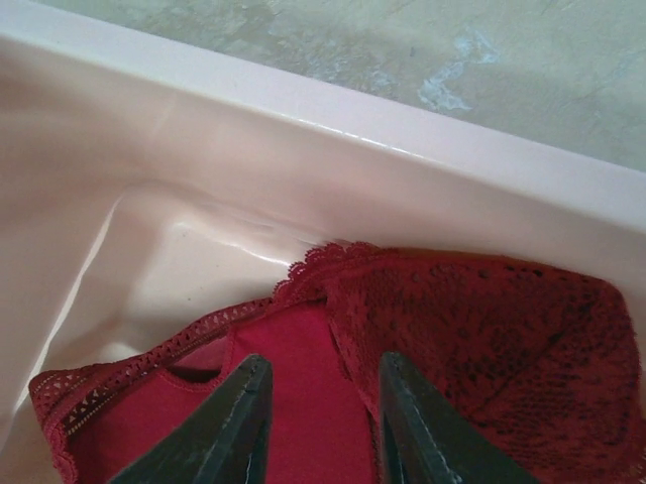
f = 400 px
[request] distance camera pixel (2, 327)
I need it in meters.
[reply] Approximately 0.168 meters
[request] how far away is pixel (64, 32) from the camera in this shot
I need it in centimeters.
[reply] Approximately 9.7 centimeters
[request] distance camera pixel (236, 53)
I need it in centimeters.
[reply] Approximately 26.0 centimeters
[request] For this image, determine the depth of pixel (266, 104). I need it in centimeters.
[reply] Approximately 8.6 centimeters
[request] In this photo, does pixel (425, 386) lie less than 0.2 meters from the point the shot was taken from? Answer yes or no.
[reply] Yes
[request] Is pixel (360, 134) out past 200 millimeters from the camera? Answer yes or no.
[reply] No
